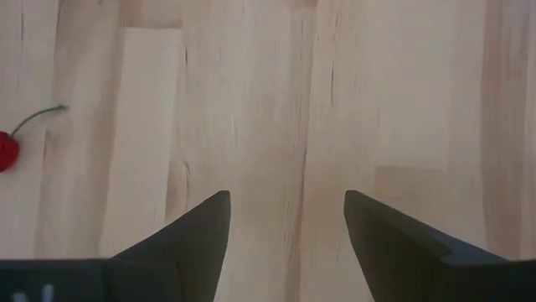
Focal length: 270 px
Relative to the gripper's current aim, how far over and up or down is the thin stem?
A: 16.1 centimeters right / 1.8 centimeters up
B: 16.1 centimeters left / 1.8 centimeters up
B
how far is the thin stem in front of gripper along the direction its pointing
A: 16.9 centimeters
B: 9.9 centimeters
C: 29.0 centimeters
B
